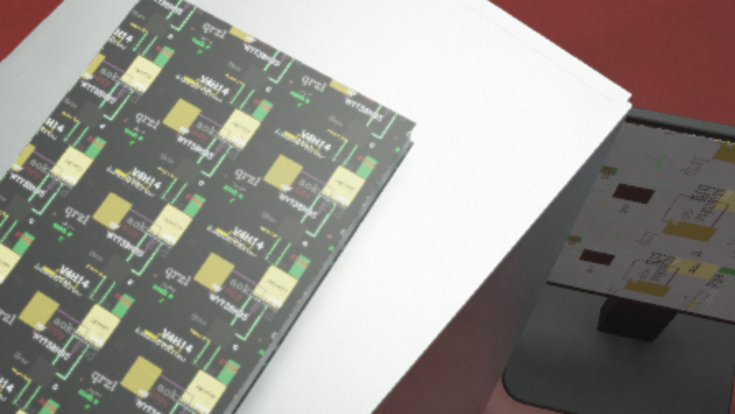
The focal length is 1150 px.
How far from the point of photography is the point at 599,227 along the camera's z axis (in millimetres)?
944

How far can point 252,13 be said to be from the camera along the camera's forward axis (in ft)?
1.96

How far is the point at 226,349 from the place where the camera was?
505 millimetres

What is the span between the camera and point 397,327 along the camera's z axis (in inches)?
20.99

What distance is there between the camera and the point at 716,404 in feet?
3.84

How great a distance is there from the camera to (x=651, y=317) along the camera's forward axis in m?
1.13

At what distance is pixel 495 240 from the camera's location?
1.807 feet

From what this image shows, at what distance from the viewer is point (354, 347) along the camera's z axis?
0.53 m

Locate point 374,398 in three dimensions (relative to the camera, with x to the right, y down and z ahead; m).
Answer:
(0.003, 0.087, 0.520)
